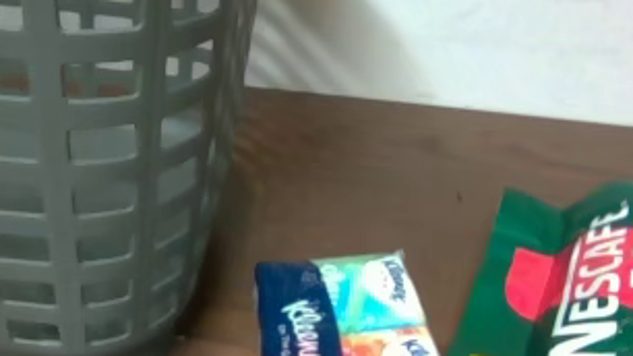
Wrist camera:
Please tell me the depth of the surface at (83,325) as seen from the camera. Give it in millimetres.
258 millimetres
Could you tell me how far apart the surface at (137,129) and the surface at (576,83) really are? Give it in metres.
0.500 metres
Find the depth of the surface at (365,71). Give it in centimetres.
61.9 centimetres
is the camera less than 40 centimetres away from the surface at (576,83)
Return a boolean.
false
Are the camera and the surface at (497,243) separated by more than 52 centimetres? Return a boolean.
false
